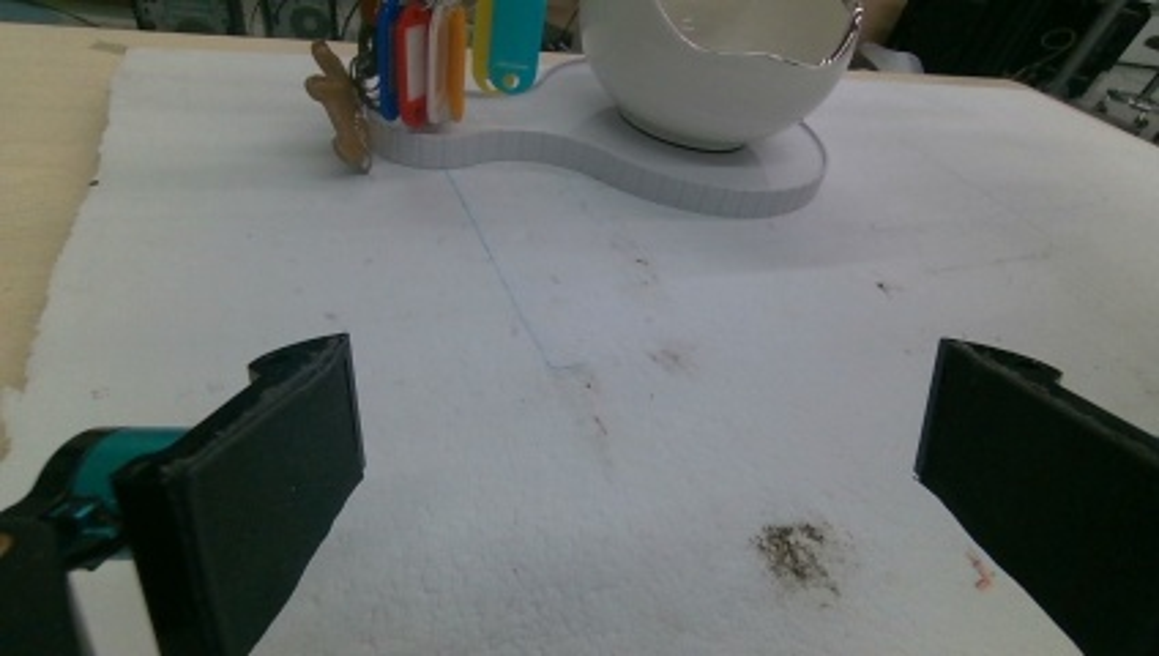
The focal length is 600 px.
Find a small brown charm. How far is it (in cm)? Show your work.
Location: (326, 88)
Edges: (311, 47), (369, 168)
Size in the image = sqrt((369 - 311)^2 + (168 - 47)^2) = 134 px
Actual size: about 5.8 cm
Distance from the camera = focal length * actual size / size in the image = 600 * 5.8 / 134 = 26.0 cm
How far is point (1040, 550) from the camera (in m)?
0.071
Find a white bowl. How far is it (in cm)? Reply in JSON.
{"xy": [717, 69], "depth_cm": 25.3}
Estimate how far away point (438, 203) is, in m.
0.250
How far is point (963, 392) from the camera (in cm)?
8.2
